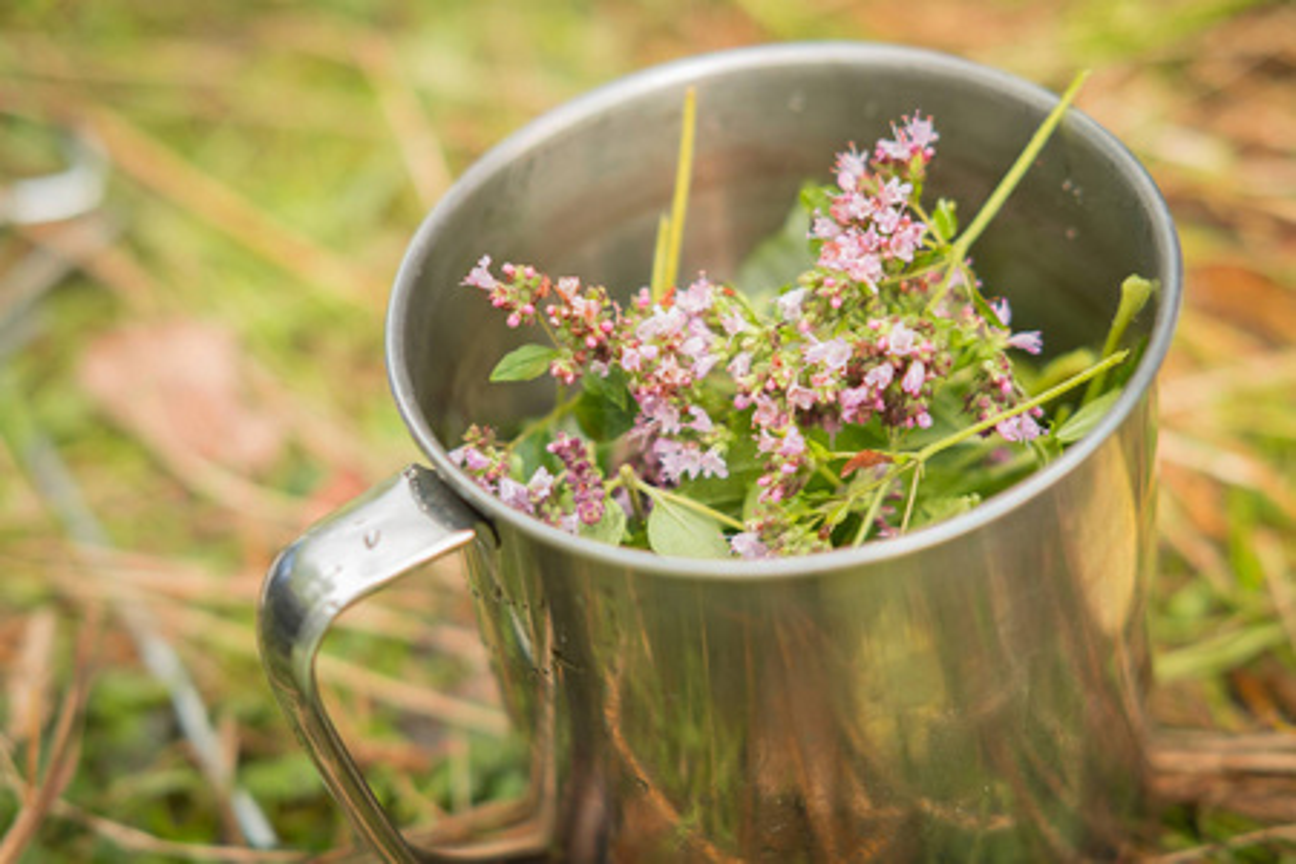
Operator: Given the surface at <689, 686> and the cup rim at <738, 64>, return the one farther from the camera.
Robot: cup rim at <738, 64>
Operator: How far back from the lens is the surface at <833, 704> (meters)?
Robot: 0.185
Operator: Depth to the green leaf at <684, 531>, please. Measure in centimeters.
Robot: 19.2
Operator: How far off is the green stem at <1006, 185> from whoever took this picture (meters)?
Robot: 0.210
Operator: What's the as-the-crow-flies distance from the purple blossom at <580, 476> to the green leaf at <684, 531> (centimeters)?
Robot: 1.2
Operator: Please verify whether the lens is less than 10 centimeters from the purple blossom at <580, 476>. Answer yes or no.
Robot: no
